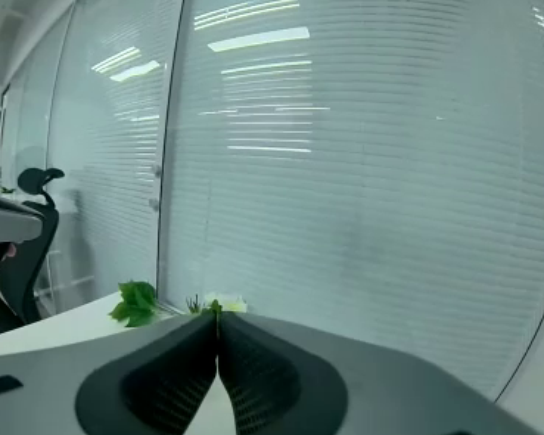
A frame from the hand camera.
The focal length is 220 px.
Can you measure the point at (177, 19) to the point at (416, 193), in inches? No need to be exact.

about 36 in

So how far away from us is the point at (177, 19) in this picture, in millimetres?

about 574 mm

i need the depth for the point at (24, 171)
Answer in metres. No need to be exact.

about 0.71 m

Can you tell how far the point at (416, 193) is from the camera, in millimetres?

about 463 mm

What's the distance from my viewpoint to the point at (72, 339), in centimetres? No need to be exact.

about 38 cm

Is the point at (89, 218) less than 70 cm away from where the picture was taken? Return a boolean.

false

